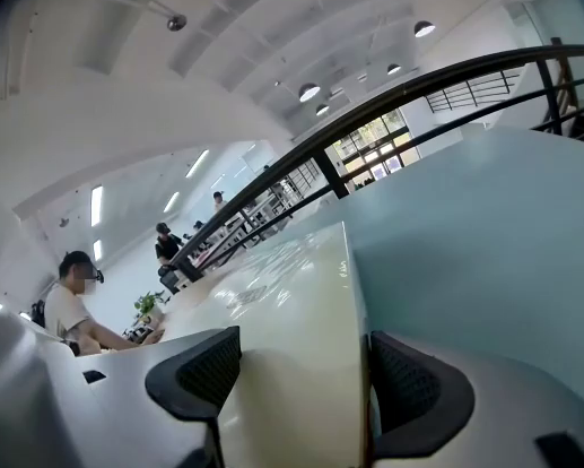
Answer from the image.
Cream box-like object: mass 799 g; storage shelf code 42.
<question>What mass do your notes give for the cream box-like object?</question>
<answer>799 g</answer>
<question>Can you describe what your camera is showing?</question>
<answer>A tilted wide-angle view shows a pale, glossy box-like object between two black-padded gripper fingers, with a light blue surface, a black railing and people in a bright white indoor space behind it.</answer>
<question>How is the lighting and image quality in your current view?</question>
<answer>The room is brightly lit, but the wide-angle view is distorted and the image is somewhat soft.</answer>
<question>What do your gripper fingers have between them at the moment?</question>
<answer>A cream-coloured, glossy box-like object is between the black finger pads.</answer>
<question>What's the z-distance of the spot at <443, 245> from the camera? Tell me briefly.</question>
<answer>Somewhere near 18.1 centimetres.</answer>
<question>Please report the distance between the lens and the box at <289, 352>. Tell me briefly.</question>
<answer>Somewhere near 8.3 centimetres.</answer>
